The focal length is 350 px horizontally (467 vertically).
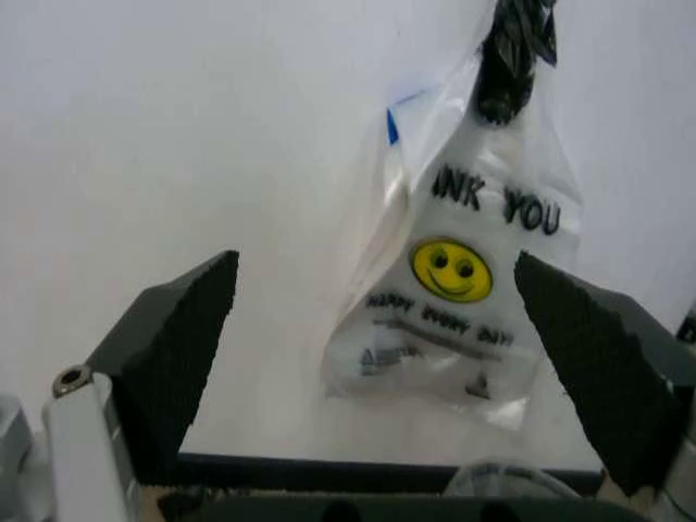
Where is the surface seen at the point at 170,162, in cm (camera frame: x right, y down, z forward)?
(-20.1, -8.7, 40.3)

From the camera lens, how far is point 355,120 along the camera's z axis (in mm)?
421

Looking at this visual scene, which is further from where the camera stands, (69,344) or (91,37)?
(69,344)

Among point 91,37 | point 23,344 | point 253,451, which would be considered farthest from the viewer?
point 253,451

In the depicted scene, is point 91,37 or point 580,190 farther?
point 580,190

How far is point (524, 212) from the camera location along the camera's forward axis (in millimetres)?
453

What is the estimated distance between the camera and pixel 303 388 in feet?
1.788

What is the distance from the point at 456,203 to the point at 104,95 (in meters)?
0.420

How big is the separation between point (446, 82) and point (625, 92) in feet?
0.862

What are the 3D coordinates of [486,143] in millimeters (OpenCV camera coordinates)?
(180, -115, 447)

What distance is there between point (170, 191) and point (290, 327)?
205 mm

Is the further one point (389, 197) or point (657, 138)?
point (657, 138)

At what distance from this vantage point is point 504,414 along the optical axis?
534mm

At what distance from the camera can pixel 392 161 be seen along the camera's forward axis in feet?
1.295

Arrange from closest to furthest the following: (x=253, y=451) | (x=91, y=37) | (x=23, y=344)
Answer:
(x=91, y=37), (x=23, y=344), (x=253, y=451)

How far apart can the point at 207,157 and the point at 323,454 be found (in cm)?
40.8

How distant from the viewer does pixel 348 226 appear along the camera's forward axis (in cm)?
46.6

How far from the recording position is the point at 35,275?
1.379 feet

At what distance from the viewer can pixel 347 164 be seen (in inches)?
17.24

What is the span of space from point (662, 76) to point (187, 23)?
59.5cm

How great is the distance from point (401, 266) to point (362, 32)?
22.9cm

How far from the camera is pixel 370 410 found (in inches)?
22.93

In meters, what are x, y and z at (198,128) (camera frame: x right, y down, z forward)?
(-0.165, -0.114, 0.397)
